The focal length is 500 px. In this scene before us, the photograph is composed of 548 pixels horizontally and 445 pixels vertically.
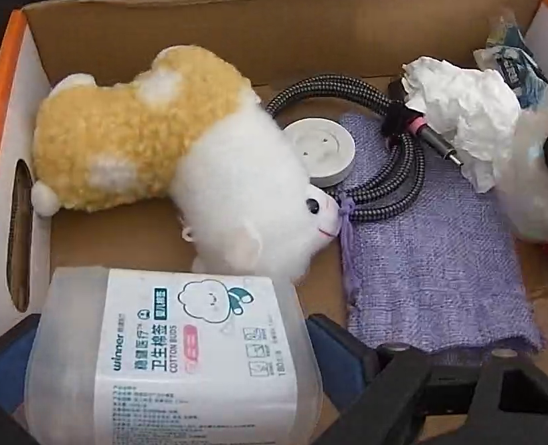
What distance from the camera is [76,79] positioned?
0.201 m

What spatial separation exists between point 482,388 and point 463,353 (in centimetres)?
11.7

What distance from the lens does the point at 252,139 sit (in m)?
0.195

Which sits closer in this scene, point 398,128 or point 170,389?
point 170,389

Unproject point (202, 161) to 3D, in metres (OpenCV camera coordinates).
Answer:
(-0.027, -0.023, 0.190)

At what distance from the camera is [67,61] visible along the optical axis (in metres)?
0.234

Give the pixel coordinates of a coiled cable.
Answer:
(388, 180)

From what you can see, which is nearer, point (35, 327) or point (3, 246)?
point (35, 327)

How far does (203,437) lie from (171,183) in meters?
0.111

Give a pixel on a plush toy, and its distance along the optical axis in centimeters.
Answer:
[167,153], 19.5 centimeters

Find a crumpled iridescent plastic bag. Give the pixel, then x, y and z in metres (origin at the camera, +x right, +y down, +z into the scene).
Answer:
[546,207], at (0.120, -0.005, 0.196)

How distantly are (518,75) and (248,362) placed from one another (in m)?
0.235

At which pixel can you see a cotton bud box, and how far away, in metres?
(174, 353), 0.124 metres

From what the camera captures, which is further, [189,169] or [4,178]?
[189,169]

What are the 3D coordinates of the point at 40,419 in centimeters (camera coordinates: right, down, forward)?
(-5.5, 5.0, 10.7)

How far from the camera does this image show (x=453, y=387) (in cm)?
9.2

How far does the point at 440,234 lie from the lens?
227mm

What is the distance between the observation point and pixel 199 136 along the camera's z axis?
0.633ft

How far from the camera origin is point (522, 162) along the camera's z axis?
200 millimetres

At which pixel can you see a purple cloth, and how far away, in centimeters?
(428, 260), 21.6 centimeters

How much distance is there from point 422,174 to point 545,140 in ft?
0.219

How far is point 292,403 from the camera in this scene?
0.402 ft
